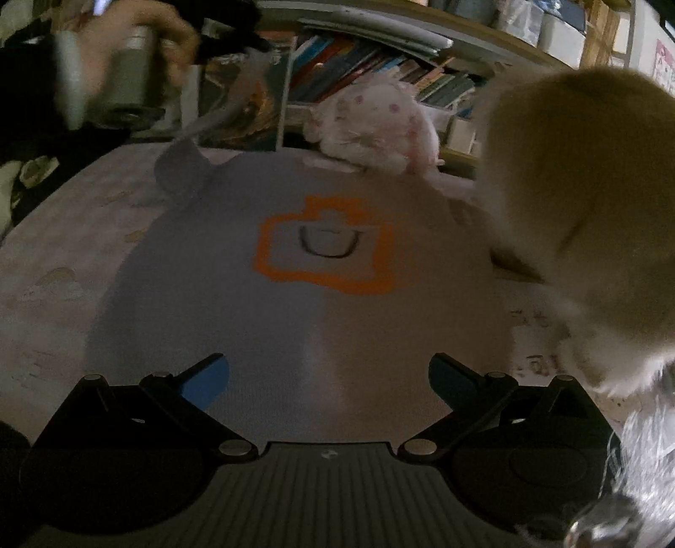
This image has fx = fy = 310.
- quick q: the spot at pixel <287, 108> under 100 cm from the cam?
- Yes
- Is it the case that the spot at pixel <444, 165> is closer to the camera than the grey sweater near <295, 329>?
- No
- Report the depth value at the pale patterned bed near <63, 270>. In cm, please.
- 26.2 cm
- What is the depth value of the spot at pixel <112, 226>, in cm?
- 33.0 cm
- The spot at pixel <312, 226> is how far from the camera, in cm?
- 35.1 cm
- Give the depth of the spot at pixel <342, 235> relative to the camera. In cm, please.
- 34.5 cm
